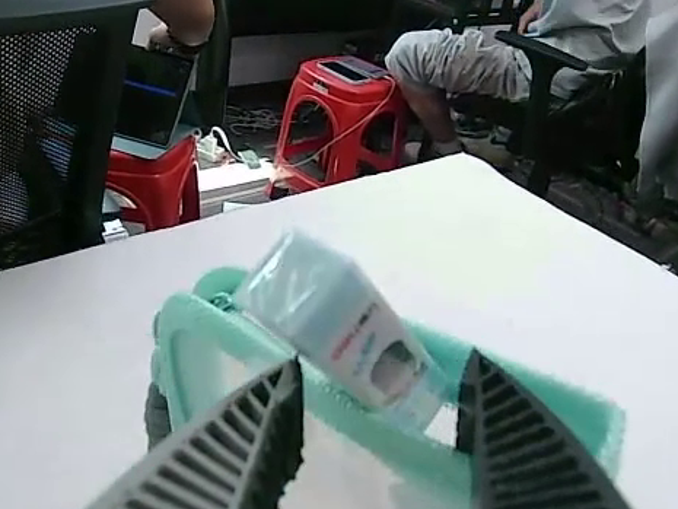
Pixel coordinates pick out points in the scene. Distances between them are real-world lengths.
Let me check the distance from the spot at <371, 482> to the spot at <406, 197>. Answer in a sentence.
The real-world distance between the spot at <371, 482> and the spot at <406, 197> is approximately 321 mm.
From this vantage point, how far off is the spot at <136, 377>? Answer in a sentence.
The depth of the spot at <136, 377> is 420 mm.
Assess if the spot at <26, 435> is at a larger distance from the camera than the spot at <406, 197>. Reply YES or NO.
NO.
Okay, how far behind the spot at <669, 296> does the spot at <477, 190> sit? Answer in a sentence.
In this image, the spot at <477, 190> is behind the spot at <669, 296> by roughly 112 mm.
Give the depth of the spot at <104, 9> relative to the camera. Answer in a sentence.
The distance from the camera to the spot at <104, 9> is 513 mm.
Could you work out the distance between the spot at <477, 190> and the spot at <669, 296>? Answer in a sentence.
The real-world distance between the spot at <477, 190> and the spot at <669, 296> is approximately 204 mm.
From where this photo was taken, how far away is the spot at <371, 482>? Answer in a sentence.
From the lens, the spot at <371, 482> is about 382 mm away.
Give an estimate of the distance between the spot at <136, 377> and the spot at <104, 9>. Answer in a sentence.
The real-world distance between the spot at <136, 377> and the spot at <104, 9> is approximately 289 mm.
